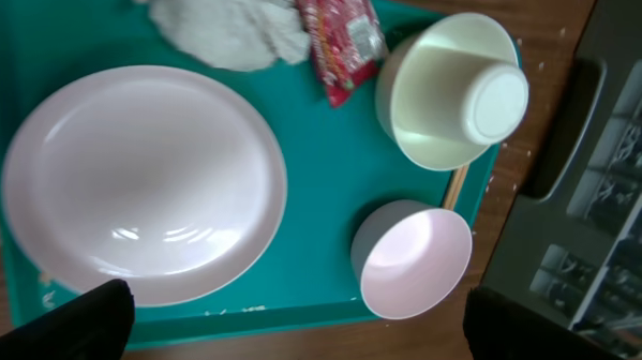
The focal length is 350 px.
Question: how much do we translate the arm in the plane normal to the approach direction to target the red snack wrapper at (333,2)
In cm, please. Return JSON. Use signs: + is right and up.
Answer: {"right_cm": 2.3, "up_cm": 7.4}

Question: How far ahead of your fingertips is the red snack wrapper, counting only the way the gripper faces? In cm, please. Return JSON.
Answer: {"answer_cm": 19.6}

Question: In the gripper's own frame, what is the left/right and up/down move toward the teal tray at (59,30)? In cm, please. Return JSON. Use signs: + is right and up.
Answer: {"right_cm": -14.9, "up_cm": 5.9}

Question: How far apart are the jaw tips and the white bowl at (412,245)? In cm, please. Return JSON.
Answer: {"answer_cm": 30.5}

